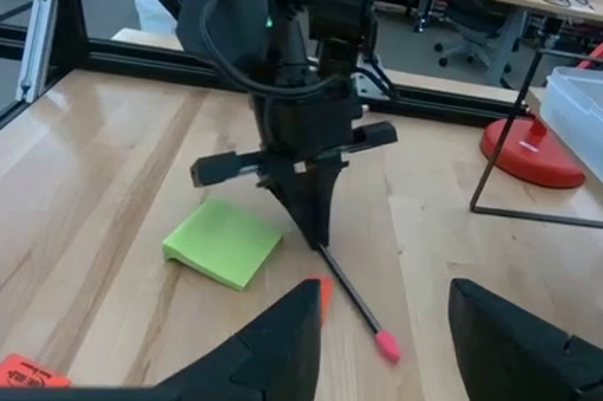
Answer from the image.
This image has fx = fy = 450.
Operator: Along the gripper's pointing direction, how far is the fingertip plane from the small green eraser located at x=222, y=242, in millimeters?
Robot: 251 mm in the pointing direction.
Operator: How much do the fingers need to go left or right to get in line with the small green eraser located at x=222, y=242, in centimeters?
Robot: My estimate is 10.9 cm to the left.
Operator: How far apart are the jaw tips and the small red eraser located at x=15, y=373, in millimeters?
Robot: Distance is 275 mm.
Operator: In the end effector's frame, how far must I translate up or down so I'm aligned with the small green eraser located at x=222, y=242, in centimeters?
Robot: It's 9.6 cm down.
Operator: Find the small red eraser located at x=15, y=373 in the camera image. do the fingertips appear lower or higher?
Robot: The fingertips are higher in the camera image.
